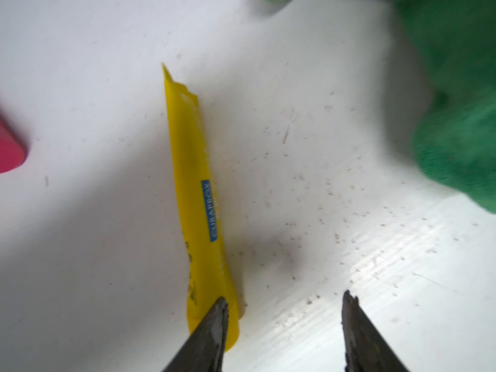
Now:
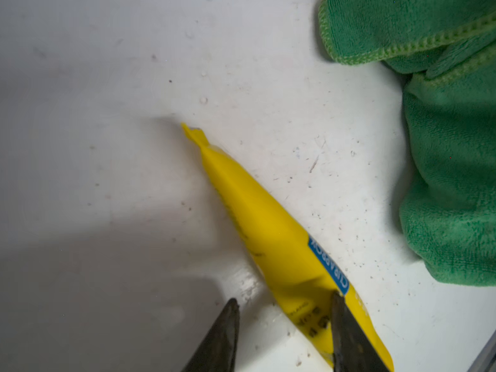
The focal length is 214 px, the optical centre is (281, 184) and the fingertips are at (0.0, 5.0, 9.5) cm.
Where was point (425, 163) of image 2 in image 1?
[432, 66]
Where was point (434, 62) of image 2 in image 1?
out of view
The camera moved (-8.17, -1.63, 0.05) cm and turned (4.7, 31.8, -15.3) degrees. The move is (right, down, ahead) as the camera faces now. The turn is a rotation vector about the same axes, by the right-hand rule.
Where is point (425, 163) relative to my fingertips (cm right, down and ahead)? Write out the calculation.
In image 1: (432, 66)
Lens distortion: small
Without the rotation = (432, 66) rotated by (-4.7, -31.8, 15.3) degrees = (309, 129)
Disparity in x = 309 - 425 = -116 px
Pixels from centre = 309 - 281 = 28 px
Depth = (focal length * move right - pixels from centre * move ahead) / disparity = (214 * (-8.17) - 28 * 0.05) / (-116) = (-1748.38 - 1.4) / (-116) = -1749.78 / (-116) = 15.1 cm
Right of the camera = (x - centre x) * depth / focal length = (425 - 281) * 15.1 / 214 = 10.2 cm
Down from the camera = (y - centre y) * depth / focal length = (163 - 184) * 15.1 / 214 = -1.5 cm
Offset = (right, down, depth) - fingertips = (10.2, -1.5, 15.1) - (0.0, 5.0, 9.5) = (10.2, -6.5, 5.6) cm
Between the fingers? no
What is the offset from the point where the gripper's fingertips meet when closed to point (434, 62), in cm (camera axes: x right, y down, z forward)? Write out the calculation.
In image 1: out of view, so can't triangulate
Depth: about 12.5 cm
Right of the camera: about 8.9 cm
Down from the camera: about -6.7 cm
Offset = (right, down, depth) - fingertips = (8.9, -6.7, 12.5) - (0.0, 5.0, 9.5) = (8.9, -11.7, 3.0) cm
Between the fingers? no
